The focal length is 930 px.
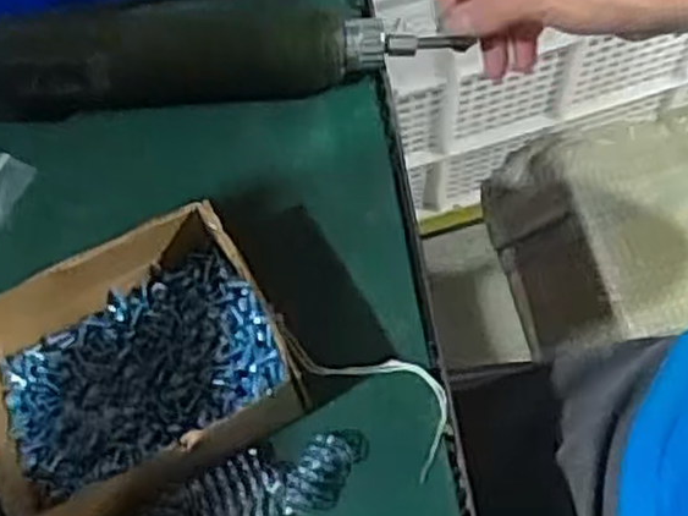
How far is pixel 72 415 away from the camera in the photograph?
408 mm

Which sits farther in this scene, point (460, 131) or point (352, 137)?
point (460, 131)

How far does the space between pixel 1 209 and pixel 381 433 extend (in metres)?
0.213

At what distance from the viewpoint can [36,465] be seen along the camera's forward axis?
392mm

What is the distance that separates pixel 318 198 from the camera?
463mm

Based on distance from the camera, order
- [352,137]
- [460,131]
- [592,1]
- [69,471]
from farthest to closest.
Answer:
[460,131]
[352,137]
[592,1]
[69,471]

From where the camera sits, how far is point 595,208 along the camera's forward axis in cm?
62.4

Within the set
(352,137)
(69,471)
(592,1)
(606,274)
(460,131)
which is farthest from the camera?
(460,131)

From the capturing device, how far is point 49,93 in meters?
0.444

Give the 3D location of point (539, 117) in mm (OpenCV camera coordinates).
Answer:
(212, -151, 1025)

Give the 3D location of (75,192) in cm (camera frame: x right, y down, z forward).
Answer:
(-13.1, -3.2, 45.6)

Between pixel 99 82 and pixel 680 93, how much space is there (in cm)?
78.4

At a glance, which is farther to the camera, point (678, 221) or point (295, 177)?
point (678, 221)

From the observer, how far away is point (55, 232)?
17.81 inches

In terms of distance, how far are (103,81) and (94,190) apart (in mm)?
52

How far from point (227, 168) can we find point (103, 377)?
11.9 cm

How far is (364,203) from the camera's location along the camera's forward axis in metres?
0.466

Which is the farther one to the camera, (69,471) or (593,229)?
(593,229)

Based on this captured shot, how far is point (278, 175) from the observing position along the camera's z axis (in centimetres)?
46.4

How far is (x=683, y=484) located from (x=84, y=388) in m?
0.271

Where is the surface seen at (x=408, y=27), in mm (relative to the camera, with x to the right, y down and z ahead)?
(56, -198, 816)

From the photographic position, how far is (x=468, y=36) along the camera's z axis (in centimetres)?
47.8

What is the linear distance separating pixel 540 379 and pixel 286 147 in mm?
181
